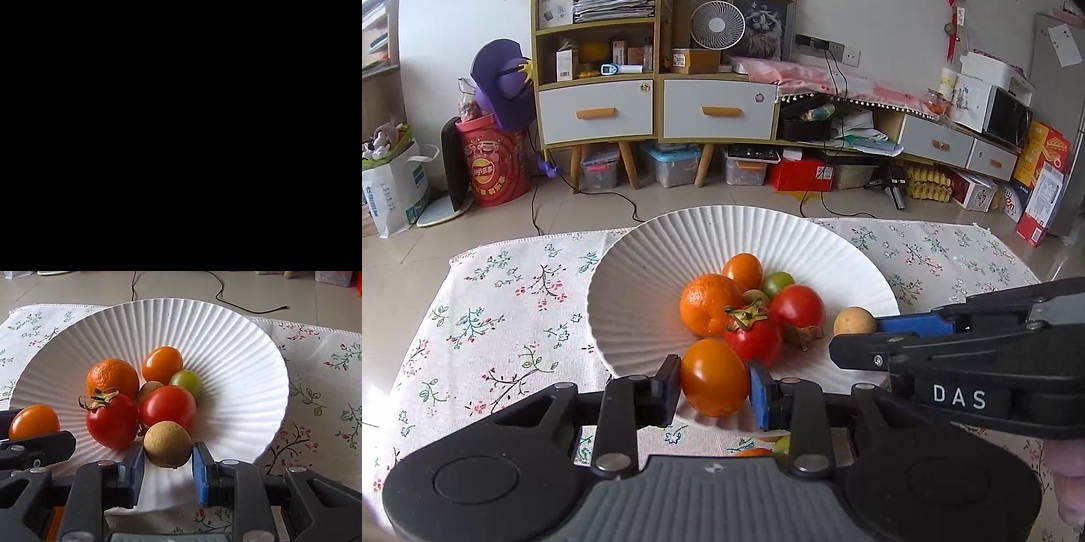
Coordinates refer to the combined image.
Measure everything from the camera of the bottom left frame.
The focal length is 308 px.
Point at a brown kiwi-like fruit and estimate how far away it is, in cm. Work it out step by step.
Position in the image: (167, 443)
Endpoints: (164, 468), (169, 421)
Span in the image = √((169 - 164)² + (468 - 421)²) = 47 px
Real span ≈ 2.1 cm
Distance = focal length × real span / span in the image = 308 × 2.1 / 47 = 13.8 cm
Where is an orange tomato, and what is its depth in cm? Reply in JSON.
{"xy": [33, 421], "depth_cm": 16.4}
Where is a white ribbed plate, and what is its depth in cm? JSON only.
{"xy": [244, 354], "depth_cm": 23.6}
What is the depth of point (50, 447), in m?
0.154
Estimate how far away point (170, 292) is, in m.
1.034
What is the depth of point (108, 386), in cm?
21.4
